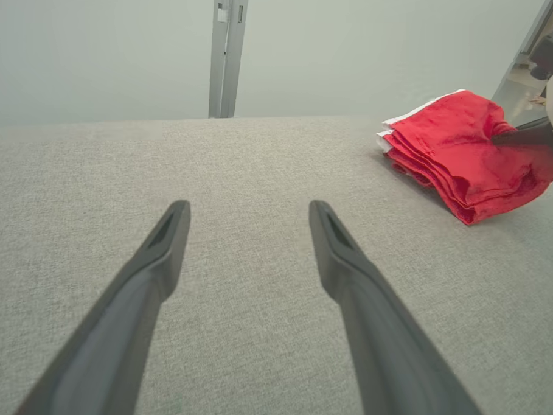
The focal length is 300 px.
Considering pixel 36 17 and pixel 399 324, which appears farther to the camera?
pixel 36 17

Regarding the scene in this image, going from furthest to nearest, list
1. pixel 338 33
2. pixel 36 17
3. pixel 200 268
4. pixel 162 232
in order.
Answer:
pixel 338 33 → pixel 36 17 → pixel 200 268 → pixel 162 232

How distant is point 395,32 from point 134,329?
1020 mm

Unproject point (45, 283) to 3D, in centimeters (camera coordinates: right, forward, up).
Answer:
(-15.6, 18.3, -5.3)

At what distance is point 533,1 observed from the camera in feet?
3.282

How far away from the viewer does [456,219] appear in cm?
34.5

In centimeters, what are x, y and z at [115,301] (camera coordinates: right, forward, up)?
(-3.6, 6.3, -2.1)

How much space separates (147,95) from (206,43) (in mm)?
183

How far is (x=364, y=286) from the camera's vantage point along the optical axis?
3.03 inches

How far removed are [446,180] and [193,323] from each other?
314 mm

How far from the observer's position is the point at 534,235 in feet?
1.189

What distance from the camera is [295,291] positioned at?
0.227m

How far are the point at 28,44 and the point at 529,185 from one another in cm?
83.8

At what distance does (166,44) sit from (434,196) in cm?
59.8

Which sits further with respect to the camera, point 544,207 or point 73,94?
point 73,94

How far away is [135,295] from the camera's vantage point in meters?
0.066

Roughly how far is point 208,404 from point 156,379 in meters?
0.033

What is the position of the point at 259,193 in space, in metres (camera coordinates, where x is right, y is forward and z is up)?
(-0.018, 0.306, 0.015)

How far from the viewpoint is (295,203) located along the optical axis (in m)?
0.305

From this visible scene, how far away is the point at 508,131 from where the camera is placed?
1.287ft

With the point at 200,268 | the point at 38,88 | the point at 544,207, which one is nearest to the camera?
the point at 200,268

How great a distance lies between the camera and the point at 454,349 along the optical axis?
230 mm
